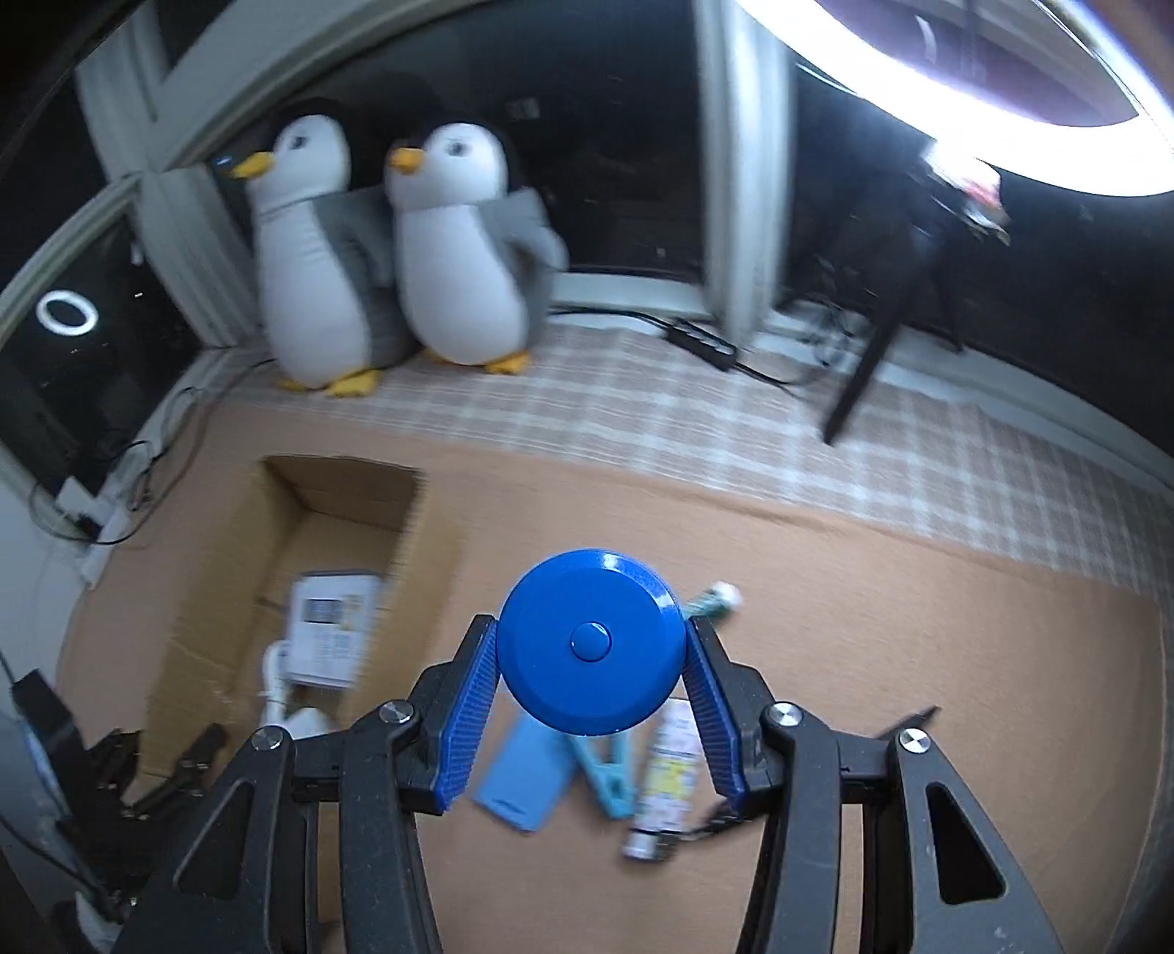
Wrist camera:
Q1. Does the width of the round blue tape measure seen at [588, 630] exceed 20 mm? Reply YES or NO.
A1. YES.

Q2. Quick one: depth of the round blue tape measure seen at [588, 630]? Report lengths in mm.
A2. 107 mm.

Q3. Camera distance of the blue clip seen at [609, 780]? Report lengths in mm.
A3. 180 mm.

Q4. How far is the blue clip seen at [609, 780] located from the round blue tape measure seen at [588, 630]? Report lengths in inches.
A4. 4.7 in.

